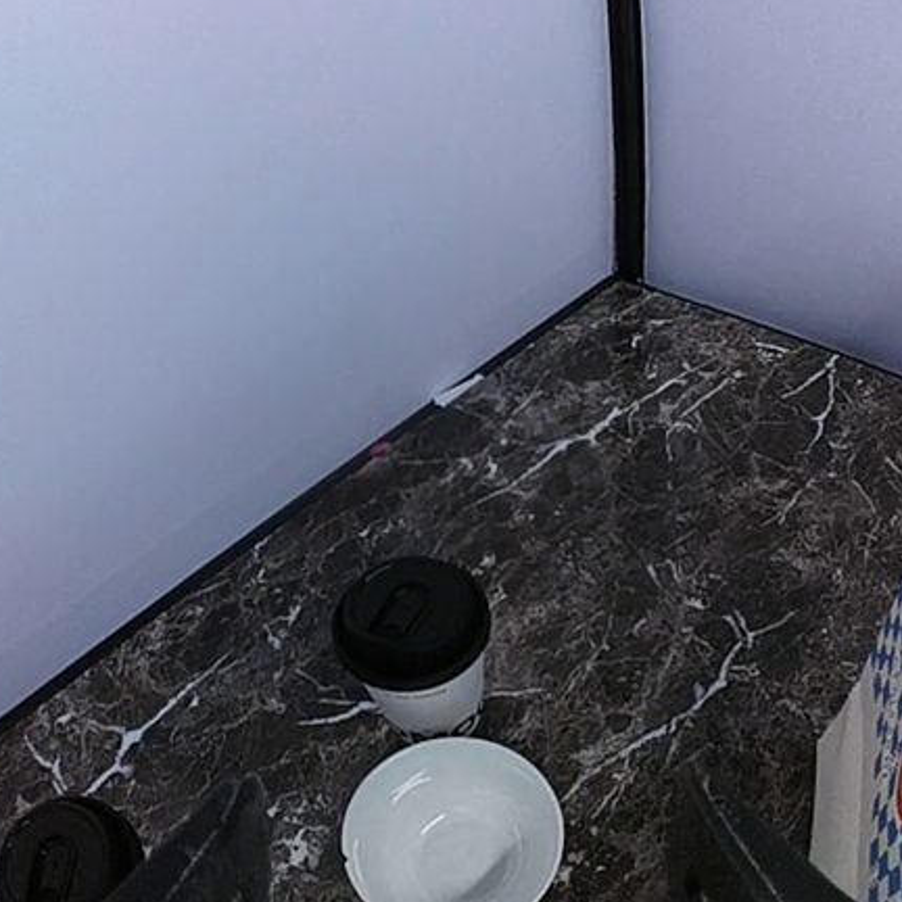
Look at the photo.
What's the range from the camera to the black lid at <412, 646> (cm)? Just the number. 36.0
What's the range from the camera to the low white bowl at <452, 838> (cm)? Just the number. 37.4
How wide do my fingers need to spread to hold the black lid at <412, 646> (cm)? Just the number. 8.4
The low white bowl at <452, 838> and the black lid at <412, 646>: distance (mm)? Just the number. 128
